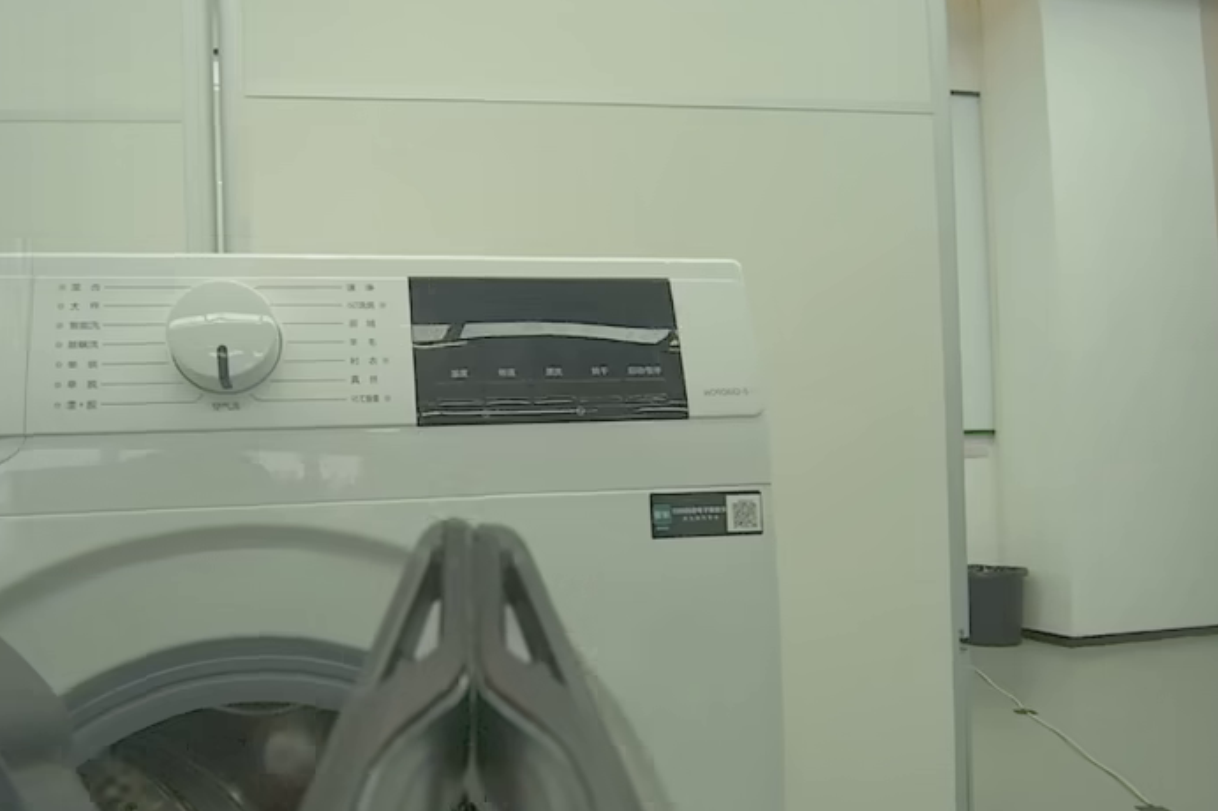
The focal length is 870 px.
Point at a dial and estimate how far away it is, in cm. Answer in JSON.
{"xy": [221, 337], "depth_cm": 38.9}
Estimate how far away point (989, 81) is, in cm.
268.8
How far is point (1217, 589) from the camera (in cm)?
255.3
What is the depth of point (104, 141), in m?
0.821
